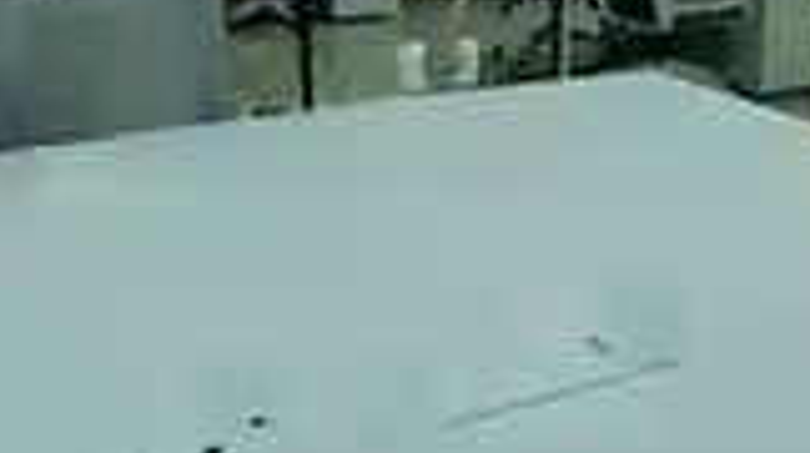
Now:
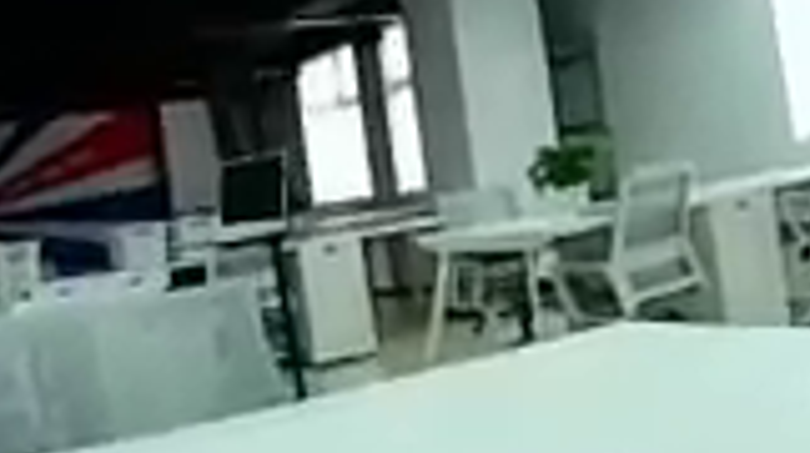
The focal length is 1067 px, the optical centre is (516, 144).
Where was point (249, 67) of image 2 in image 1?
out of view
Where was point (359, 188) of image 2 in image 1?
out of view
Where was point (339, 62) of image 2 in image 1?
out of view
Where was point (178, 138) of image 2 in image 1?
out of view
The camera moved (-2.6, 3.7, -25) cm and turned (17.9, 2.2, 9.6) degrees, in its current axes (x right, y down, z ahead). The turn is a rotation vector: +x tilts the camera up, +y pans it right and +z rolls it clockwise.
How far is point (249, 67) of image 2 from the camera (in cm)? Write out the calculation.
Match in image 1: out of view, so can't triangulate
Depth ≈ 590.3 cm
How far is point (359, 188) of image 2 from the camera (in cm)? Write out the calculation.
Match in image 1: out of view, so can't triangulate
Depth ≈ 594.3 cm
